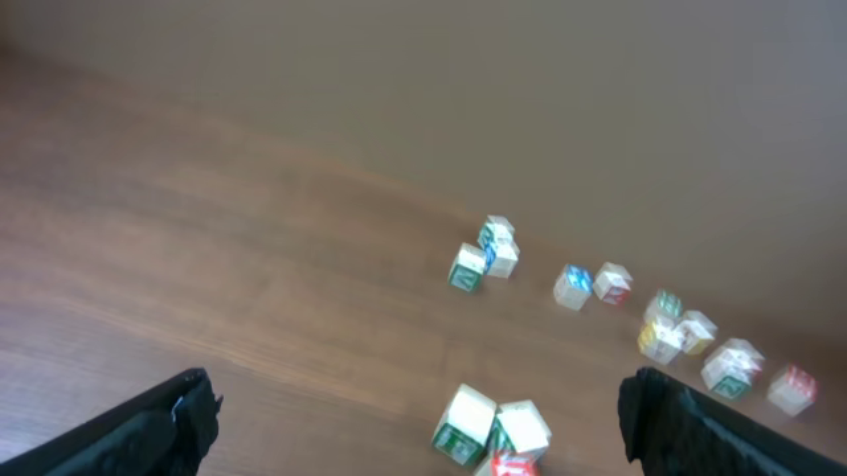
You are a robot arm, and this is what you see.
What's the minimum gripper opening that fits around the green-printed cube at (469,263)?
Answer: That'd be about 3.3 centimeters.
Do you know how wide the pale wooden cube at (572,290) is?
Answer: It's about 4.0 centimeters across.
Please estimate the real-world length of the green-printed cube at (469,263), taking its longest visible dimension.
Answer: Somewhere around 4.6 centimeters.
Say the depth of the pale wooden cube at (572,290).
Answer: About 49.4 centimeters from the camera.
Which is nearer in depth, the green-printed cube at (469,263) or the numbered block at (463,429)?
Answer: The numbered block.
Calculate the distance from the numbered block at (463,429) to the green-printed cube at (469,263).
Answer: 19.8 centimeters or so.
